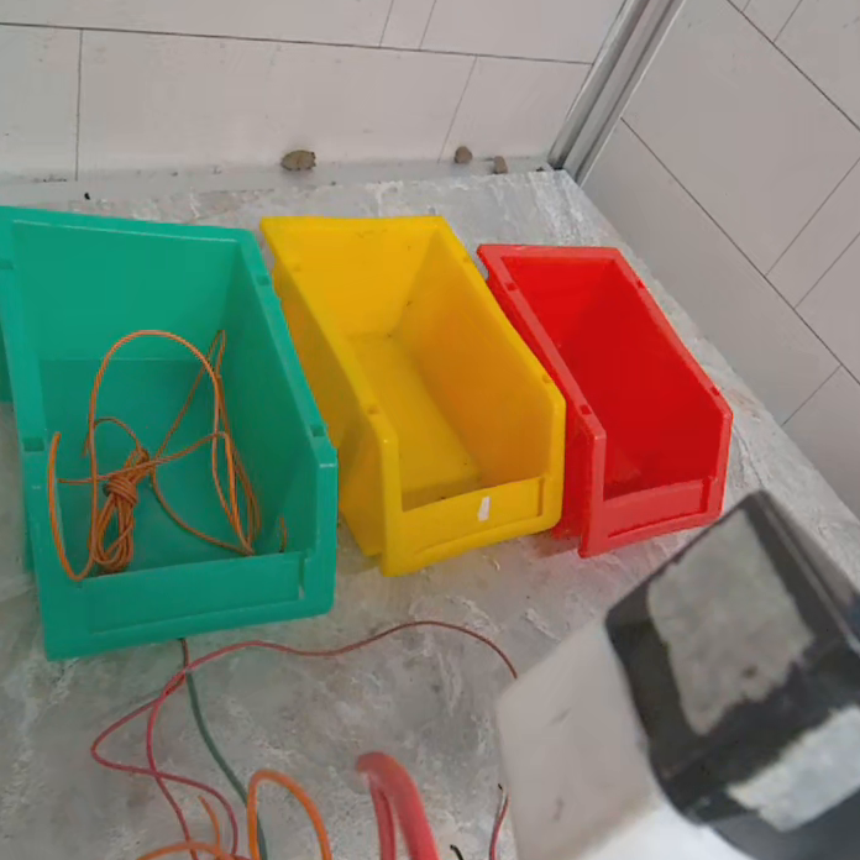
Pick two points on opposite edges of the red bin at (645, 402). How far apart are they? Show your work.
Real size ≈ 18.1 cm
Opposite edges: (583, 247), (658, 534)
Apparent size = √((658 − 583)² + (534 − 247)²) = 297 px
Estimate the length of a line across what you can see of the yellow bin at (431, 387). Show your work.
Real size ≈ 18.2 cm
Opposite edges: (382, 219), (477, 546)
Apparent size = √((477 − 382)² + (546 − 219)²) = 341 px
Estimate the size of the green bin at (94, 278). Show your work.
Real size ≈ 18.0 cm
Opposite edges: (132, 221), (202, 630)
Apparent size = √((202 − 132)² + (630 − 221)²) = 415 px
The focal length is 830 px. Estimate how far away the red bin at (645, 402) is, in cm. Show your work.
Depth = focal length × real size ÷ apparent size = 830 × 18.1 ÷ 297 = 50.6 cm
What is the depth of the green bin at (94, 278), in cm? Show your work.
Depth = focal length × real size ÷ apparent size = 830 × 18.0 ÷ 415 = 36.0 cm
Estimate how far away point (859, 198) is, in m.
0.624
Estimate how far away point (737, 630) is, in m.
0.091
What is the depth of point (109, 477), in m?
0.370
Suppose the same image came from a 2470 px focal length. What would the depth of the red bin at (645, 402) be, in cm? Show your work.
Depth = focal length × real size ÷ apparent size = 2470 × 18.1 ÷ 297 = 150.5 cm
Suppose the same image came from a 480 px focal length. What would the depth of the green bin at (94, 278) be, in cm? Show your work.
Depth = focal length × real size ÷ apparent size = 480 × 18.0 ÷ 415 = 20.8 cm
